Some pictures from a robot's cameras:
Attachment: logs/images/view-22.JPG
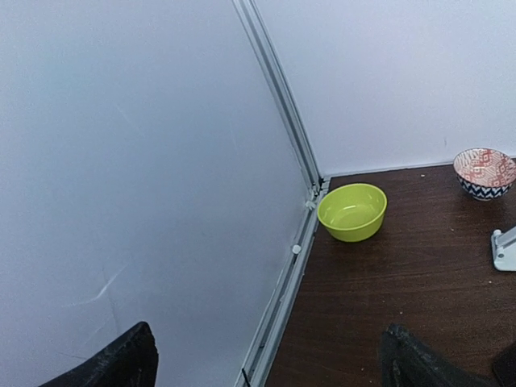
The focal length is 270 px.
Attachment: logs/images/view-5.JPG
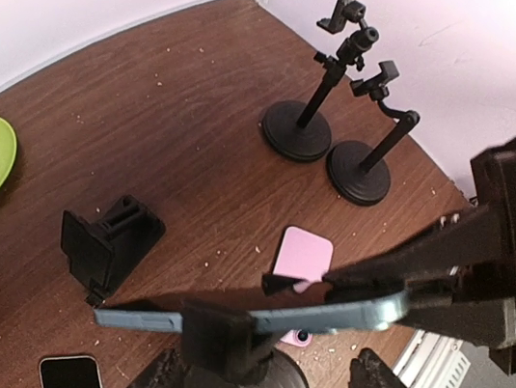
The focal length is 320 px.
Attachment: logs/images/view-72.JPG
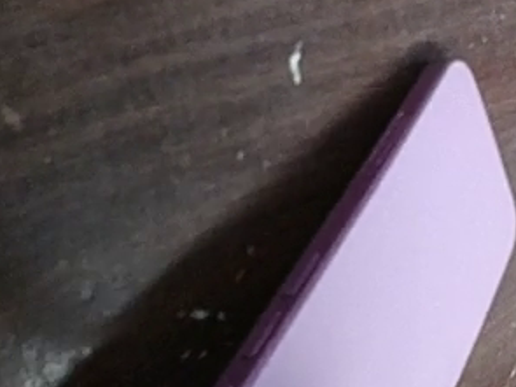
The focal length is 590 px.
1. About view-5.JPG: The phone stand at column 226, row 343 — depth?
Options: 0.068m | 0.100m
0.100m
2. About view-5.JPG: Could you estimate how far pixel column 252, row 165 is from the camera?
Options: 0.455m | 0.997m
0.455m
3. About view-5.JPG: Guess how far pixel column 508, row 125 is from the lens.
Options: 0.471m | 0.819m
0.471m
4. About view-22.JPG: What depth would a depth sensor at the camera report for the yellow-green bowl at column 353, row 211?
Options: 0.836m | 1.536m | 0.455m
0.455m
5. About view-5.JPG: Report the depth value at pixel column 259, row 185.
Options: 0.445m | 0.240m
0.445m
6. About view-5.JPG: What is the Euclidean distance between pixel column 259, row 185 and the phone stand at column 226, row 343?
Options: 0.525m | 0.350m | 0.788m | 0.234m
0.350m
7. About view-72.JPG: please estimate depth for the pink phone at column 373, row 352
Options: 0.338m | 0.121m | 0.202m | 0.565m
0.121m
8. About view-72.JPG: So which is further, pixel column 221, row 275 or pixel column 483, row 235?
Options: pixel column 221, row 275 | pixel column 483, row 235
pixel column 483, row 235
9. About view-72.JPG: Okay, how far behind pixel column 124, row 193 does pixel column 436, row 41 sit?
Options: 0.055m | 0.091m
0.055m
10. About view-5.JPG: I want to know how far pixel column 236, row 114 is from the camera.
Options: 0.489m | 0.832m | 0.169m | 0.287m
0.489m
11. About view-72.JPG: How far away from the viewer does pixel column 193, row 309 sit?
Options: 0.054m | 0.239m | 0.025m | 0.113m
0.113m
